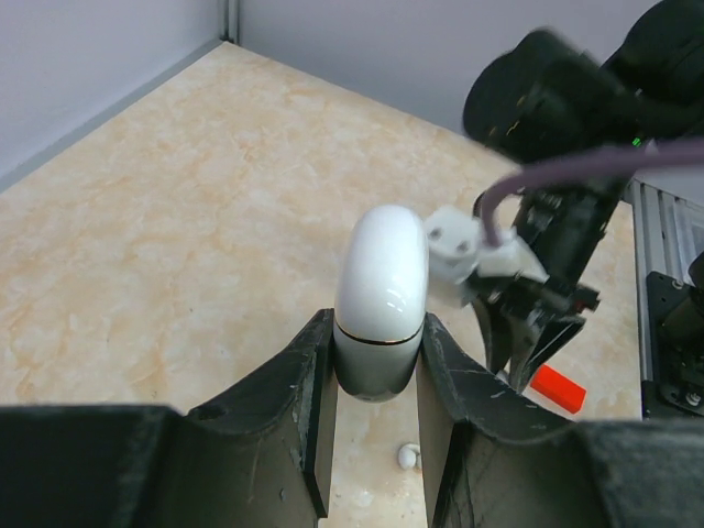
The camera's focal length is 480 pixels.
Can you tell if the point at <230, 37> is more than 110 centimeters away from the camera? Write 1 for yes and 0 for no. 0
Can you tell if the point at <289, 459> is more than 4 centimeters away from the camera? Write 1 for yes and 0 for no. 1
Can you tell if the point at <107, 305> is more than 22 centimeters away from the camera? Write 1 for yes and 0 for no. 1
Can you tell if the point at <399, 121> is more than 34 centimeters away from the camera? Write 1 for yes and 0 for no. 1
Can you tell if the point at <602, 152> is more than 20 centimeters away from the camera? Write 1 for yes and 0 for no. 1
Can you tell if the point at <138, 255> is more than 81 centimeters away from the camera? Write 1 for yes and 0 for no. 0
